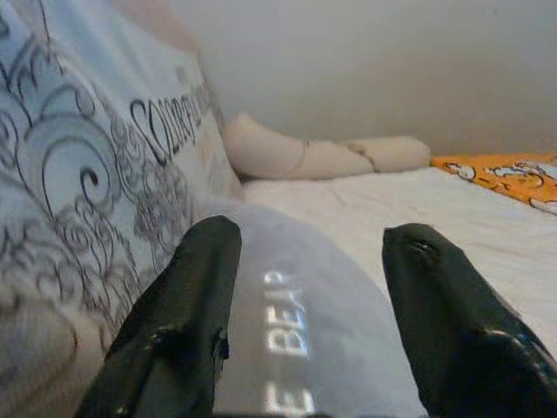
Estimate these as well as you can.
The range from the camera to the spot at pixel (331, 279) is 0.26 metres.
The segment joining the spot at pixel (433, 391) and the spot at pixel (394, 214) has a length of 0.82 metres.
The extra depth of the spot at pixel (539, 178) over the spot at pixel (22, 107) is 0.93 metres.
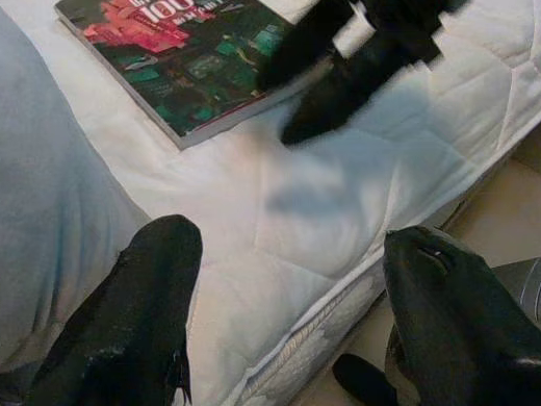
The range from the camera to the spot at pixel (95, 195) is 0.16 metres.
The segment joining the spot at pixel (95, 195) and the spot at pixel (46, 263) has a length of 0.04 metres.
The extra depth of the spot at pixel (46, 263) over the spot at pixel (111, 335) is 0.07 metres.
